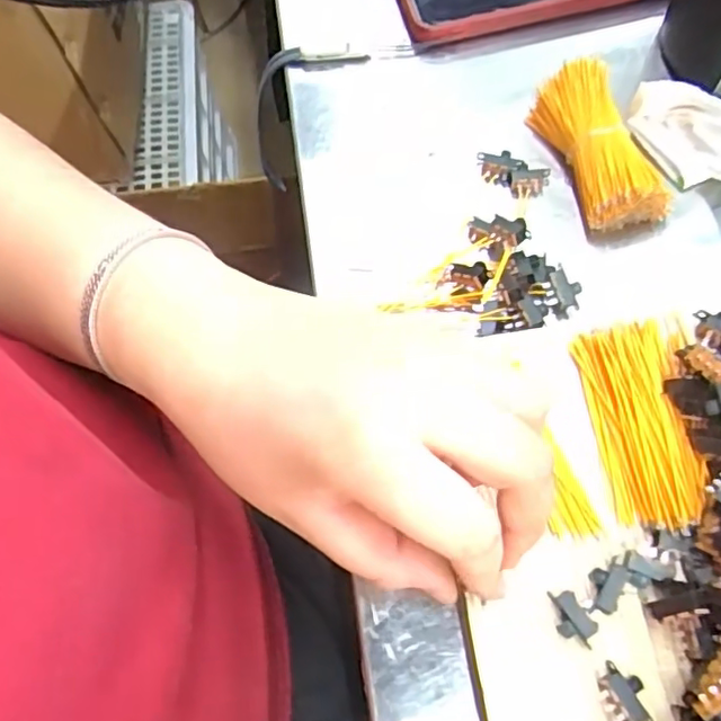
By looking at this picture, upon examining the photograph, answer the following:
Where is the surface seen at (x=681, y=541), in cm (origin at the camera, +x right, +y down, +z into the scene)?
(11.4, 6.4, 23.3)

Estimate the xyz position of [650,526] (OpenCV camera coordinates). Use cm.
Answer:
(10.6, 6.0, 23.9)

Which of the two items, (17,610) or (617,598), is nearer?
(17,610)

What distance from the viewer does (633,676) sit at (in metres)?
0.220

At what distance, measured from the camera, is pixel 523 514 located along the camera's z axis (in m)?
0.210

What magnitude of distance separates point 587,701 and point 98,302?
0.714 feet

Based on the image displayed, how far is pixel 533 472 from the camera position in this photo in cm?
19.8

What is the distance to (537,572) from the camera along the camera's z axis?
0.779ft

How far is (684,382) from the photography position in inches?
9.81

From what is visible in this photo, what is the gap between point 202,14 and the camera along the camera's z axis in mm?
1392

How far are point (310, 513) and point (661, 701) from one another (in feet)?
0.432

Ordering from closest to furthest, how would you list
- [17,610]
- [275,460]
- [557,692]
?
[17,610], [275,460], [557,692]

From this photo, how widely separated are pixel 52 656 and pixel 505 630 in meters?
0.147

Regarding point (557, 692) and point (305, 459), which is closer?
point (305, 459)

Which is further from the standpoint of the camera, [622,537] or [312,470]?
[622,537]

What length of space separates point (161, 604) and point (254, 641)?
94mm

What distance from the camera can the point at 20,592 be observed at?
16.8 centimetres

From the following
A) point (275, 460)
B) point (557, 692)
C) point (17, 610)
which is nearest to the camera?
point (17, 610)

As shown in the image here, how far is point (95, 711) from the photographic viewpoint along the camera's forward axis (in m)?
0.191

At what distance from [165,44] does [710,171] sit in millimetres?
893

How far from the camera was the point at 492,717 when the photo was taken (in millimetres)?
224

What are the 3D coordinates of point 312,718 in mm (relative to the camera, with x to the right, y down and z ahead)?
(-24, 179, 329)

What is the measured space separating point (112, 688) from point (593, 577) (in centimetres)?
16.4
